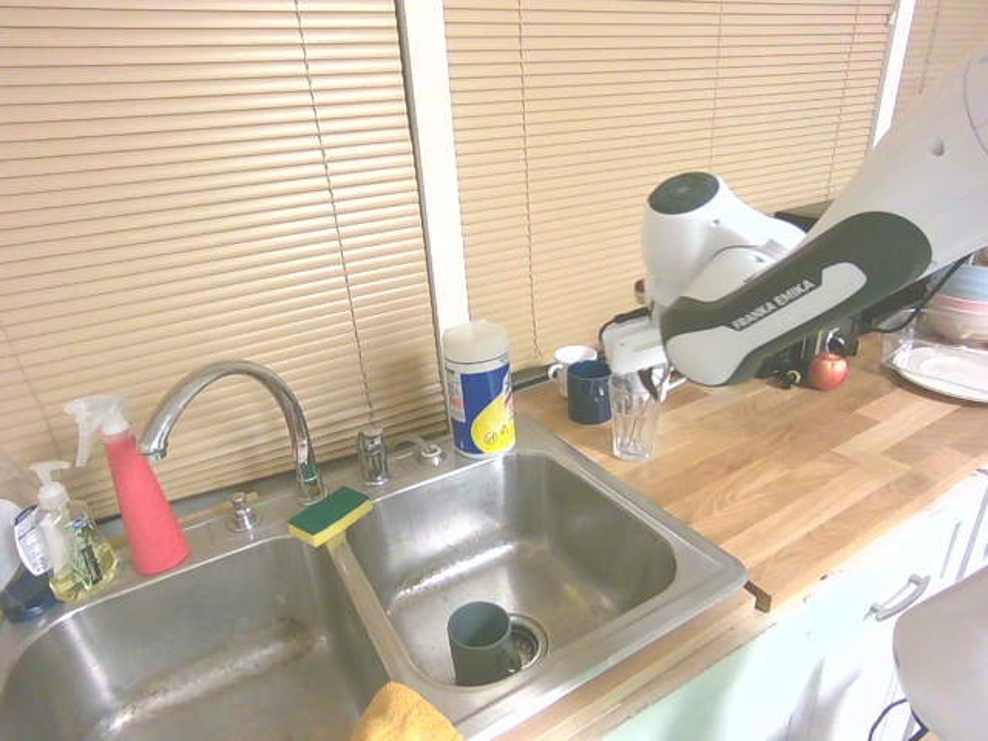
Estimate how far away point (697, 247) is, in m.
0.607
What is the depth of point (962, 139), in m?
0.370
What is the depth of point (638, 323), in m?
0.742
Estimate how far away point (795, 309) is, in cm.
47.8
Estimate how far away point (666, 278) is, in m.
0.648
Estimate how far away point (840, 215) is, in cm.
43.6
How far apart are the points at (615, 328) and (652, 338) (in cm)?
4.9
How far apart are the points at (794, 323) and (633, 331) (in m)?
0.259
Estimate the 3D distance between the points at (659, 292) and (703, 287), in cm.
10.6
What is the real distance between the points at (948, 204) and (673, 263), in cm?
26.1
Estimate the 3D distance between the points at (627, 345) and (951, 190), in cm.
39.6
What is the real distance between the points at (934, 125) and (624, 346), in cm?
40.4
